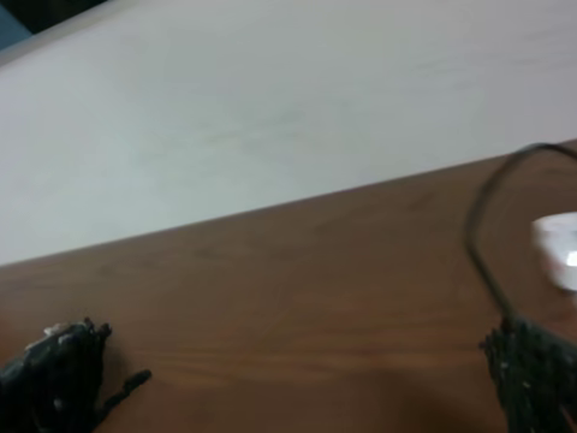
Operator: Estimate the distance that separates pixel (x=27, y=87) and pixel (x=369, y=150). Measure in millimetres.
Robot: The distance is about 567 millimetres.
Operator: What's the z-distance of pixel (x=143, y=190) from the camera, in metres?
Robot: The depth is 0.699 metres.
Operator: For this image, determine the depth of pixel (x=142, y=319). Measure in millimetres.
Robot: 509 millimetres from the camera.
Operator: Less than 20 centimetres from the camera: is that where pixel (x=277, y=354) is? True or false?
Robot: false
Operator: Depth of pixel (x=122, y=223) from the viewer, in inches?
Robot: Around 29.4 inches.
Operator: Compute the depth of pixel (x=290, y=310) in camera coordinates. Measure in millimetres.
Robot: 426 millimetres, roughly.
